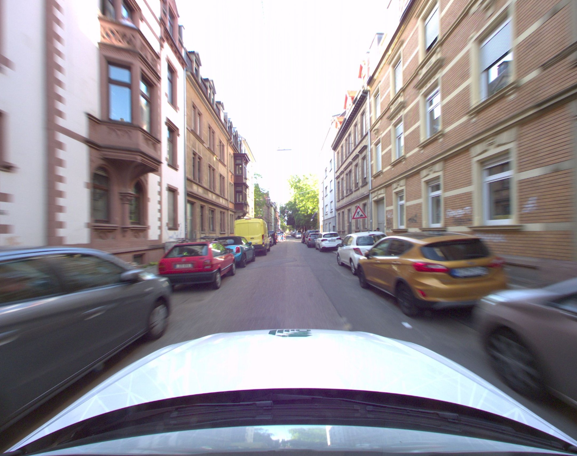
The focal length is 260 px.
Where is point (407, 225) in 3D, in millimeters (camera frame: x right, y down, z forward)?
(5830, -94, 12669)

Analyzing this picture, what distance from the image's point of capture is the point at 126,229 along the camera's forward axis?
941 cm

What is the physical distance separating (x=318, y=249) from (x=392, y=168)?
10.5 m

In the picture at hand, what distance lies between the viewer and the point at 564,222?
5.51m

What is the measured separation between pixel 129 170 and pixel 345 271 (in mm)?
8839

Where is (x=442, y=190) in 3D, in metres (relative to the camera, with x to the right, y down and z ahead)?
(5.79, -1.38, 9.78)

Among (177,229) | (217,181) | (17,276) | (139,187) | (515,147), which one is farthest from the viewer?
(217,181)

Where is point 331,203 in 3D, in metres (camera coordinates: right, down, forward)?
(5.88, -3.29, 35.41)

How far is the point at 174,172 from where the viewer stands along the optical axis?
46.7ft

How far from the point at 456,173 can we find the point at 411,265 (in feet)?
20.5

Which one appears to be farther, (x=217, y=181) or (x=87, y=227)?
(x=217, y=181)

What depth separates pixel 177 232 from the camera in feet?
47.7

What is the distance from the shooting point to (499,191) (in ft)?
28.7

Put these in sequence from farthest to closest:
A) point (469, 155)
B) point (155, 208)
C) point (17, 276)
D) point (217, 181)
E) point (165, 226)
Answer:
point (217, 181), point (165, 226), point (155, 208), point (469, 155), point (17, 276)

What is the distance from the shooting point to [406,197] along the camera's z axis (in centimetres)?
1282

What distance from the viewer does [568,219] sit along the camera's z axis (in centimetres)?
543

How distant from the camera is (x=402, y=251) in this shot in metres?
5.08

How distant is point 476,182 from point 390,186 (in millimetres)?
6760

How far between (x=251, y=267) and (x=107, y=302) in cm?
851

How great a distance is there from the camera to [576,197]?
529cm

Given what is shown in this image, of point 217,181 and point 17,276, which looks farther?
point 217,181

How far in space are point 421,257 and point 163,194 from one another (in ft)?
40.1

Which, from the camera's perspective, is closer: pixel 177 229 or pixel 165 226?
pixel 165 226
